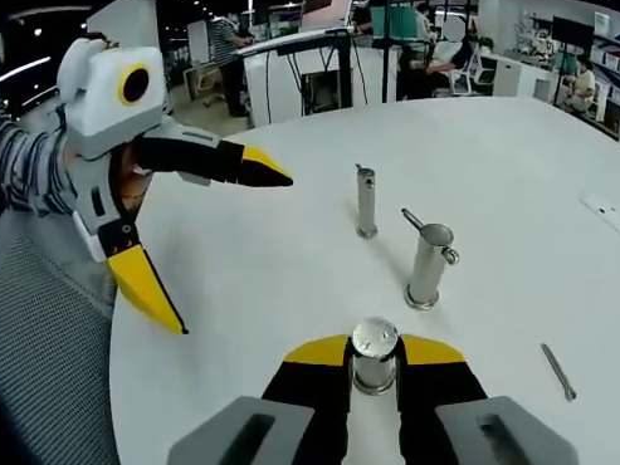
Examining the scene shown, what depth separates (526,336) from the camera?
132mm

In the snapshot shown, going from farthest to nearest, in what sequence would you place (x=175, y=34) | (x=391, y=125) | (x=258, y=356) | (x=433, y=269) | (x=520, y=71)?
(x=175, y=34) → (x=520, y=71) → (x=391, y=125) → (x=258, y=356) → (x=433, y=269)

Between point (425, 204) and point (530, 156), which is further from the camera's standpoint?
point (530, 156)

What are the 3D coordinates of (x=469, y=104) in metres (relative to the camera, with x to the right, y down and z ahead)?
(0.376, -0.312, 0.504)

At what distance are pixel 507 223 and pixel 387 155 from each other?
183 millimetres

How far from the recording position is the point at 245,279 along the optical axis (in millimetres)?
216

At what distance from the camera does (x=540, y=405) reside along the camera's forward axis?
0.093 meters

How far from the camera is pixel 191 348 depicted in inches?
6.80

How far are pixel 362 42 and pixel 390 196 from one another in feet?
7.760

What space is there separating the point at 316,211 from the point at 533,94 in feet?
12.302

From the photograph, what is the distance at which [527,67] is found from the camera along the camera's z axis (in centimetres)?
184.3

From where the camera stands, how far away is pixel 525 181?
26.0cm

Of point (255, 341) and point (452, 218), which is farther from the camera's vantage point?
point (452, 218)

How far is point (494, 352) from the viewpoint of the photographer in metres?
0.133

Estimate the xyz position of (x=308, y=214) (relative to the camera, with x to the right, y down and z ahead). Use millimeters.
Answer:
(-1, -18, 267)

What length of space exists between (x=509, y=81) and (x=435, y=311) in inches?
134.14

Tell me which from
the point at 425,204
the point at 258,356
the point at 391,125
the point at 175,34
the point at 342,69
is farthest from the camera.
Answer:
the point at 175,34

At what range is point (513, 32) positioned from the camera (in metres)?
2.809

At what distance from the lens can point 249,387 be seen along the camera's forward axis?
14.8 centimetres

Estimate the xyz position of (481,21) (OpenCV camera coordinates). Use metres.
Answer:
(3.034, -4.071, 3.053)

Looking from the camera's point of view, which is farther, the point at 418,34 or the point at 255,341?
the point at 418,34

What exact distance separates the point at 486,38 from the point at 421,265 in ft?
14.506

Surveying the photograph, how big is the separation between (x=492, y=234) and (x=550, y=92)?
3.977 metres
